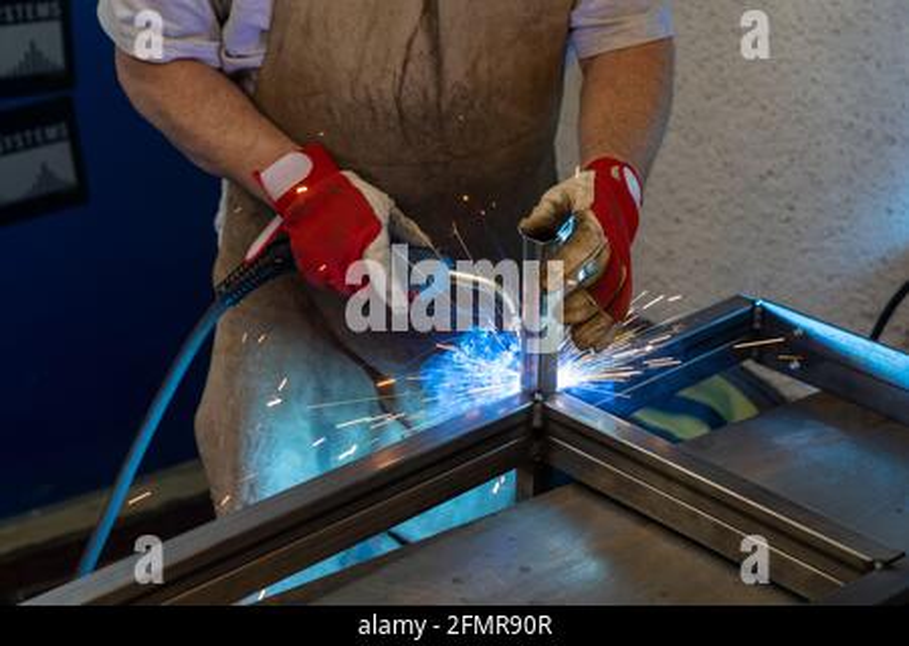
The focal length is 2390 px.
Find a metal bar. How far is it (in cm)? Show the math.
Location: (320, 513)
Endpoints: (29, 602), (526, 428)
Size in the image = √((526 − 29)² + (602 − 428)²) = 527 px
Actual size ≈ 52.0 cm
Distance = focal length × actual size / size in the image = 2390 × 52.0 / 527 = 235.8 cm
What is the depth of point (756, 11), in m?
3.495
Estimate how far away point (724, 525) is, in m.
2.378
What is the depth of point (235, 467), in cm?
301.6
